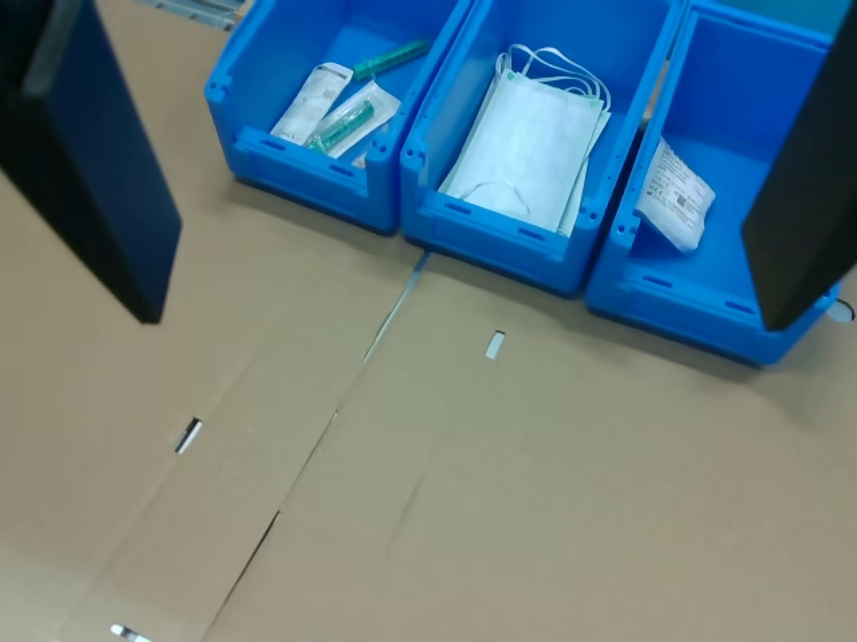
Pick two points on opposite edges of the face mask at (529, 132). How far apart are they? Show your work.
True size: about 10.1 cm
Opposite edges: (479, 113), (588, 155)
Apparent size = sqrt((588 - 479)^2 + (155 - 113)^2) = 117 px
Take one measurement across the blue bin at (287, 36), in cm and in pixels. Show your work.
True size: about 15.5 cm
Opposite edges: (223, 50), (415, 113)
Apparent size = sqrt((415 - 223)^2 + (113 - 50)^2) = 202 px
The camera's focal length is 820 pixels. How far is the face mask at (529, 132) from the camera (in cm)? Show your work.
Distance from the camera = focal length * true size / apparent size = 820 * 10.1 / 117 = 70.8 cm
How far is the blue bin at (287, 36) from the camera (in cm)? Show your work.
Distance from the camera = focal length * true size / apparent size = 820 * 15.5 / 202 = 62.9 cm
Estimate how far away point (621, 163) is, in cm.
57.4
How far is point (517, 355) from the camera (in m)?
0.62
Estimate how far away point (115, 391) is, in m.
0.57
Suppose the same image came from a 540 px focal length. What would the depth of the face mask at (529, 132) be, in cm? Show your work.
Distance from the camera = focal length * true size / apparent size = 540 * 10.1 / 117 = 46.6 cm
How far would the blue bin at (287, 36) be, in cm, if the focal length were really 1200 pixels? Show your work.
Distance from the camera = focal length * true size / apparent size = 1200 * 15.5 / 202 = 92.1 cm
